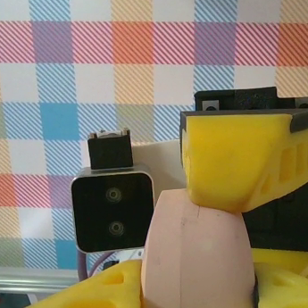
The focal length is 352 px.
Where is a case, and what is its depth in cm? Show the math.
Location: (197, 278)
Edge pixels: (141, 275), (254, 275)
Size in the image = 254 - 141 = 113 px
Physical size: about 2.5 cm
Depth = focal length * physical size / size in the image = 352 * 2.5 / 113 = 7.8 cm
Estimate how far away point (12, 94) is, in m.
0.791
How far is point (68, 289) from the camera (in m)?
0.074
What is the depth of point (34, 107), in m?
0.796
